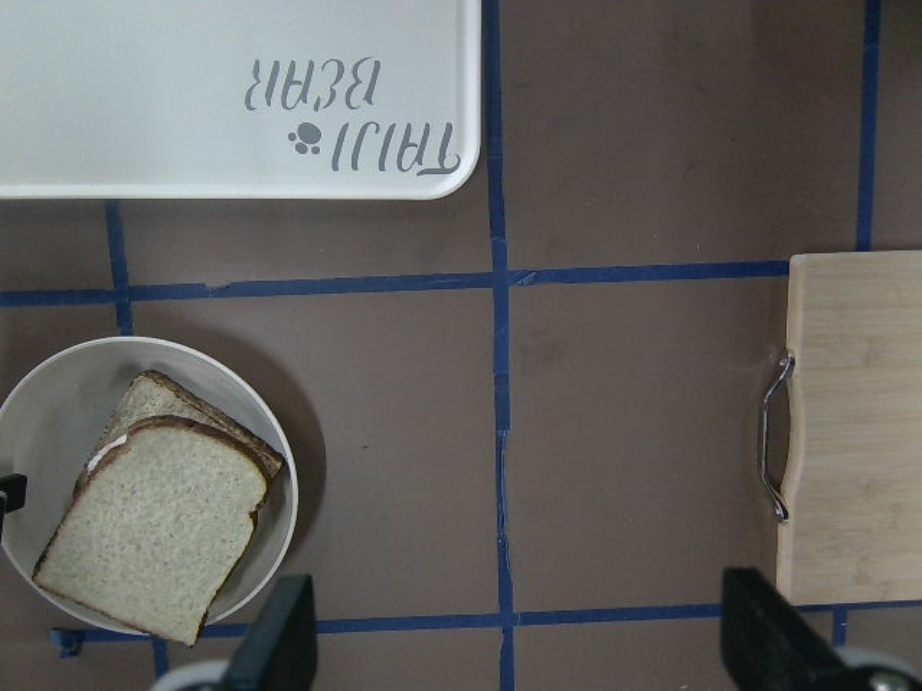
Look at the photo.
Input: In gripper-forward terms, how far away is the plate @ <55, 413> from the tips (meters)?
Output: 0.275 m
Input: Is the plate @ <55, 413> leftward or rightward of the gripper?
Output: left
